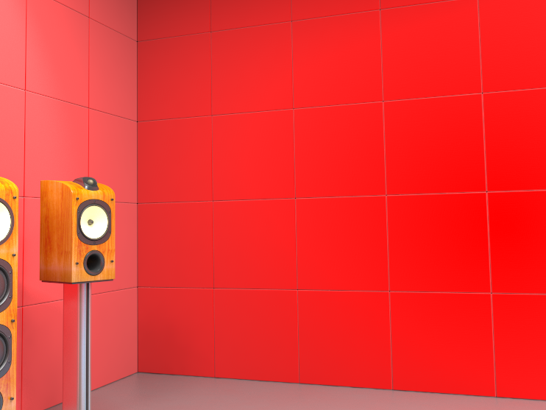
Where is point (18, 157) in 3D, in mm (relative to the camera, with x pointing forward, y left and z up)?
(2963, 1166, 216)

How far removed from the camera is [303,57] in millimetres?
3612

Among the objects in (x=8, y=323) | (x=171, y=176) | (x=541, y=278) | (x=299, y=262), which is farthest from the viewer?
(x=171, y=176)

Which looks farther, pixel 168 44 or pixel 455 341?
pixel 168 44

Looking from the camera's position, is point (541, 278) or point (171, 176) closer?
point (541, 278)

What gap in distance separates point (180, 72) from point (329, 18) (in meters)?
0.94

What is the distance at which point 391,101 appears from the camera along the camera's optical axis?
11.3 ft

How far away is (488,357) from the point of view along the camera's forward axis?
3258mm

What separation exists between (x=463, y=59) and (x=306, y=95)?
2.77 ft

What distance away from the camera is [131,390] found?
3.47 m

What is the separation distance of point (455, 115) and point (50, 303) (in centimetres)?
222

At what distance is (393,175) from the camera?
135 inches

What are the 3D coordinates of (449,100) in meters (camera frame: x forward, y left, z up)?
(3.35, -0.90, 0.54)

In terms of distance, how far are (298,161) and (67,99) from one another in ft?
4.16

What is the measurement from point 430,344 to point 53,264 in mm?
1893

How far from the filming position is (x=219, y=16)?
379 cm

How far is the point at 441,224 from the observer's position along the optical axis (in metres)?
3.35

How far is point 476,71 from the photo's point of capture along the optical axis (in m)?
3.31

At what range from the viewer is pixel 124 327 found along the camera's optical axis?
3.78m

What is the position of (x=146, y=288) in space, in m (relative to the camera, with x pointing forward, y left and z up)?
(3.90, 0.76, -0.50)

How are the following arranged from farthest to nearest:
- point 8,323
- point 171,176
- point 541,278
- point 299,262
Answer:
1. point 171,176
2. point 299,262
3. point 541,278
4. point 8,323

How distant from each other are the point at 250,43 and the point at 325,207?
1.04 metres
